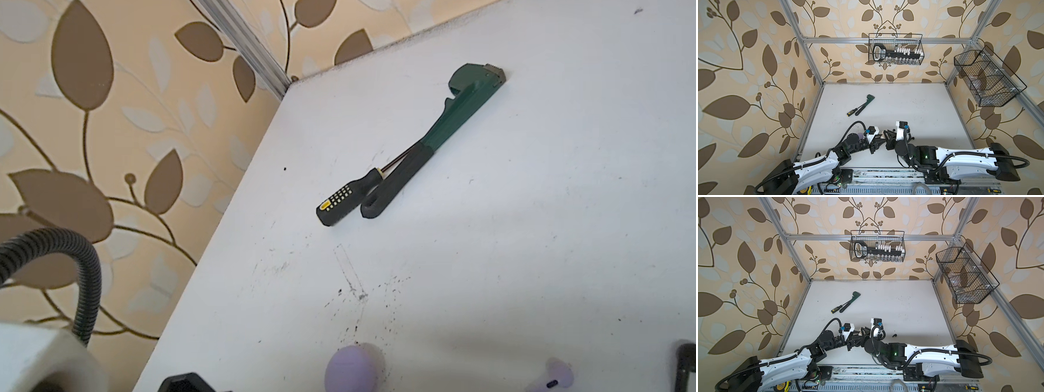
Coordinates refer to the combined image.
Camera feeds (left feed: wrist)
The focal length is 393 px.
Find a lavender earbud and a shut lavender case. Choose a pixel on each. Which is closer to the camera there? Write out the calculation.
Lavender earbud: at (551, 380), depth ≈ 26.6 cm
Shut lavender case: at (349, 374), depth ≈ 34.1 cm
Compare the depths: 26.6 < 34.1
Closer: lavender earbud
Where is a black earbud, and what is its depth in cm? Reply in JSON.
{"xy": [685, 365], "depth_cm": 23.2}
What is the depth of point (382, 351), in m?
0.360
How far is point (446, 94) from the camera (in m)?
0.515
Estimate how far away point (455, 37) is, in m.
0.580
